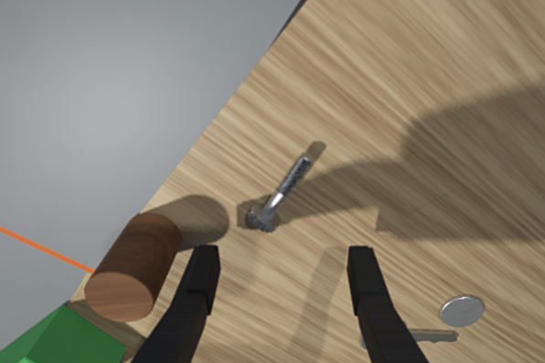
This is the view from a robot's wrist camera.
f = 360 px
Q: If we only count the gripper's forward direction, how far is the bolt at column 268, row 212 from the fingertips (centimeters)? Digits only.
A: 1.3
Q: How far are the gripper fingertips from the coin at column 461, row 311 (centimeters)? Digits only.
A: 10.8
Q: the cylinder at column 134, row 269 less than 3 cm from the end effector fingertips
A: no
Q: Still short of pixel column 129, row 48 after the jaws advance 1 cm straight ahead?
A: yes
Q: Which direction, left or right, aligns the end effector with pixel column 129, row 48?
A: left
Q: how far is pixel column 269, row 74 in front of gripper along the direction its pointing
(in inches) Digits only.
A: 1.0
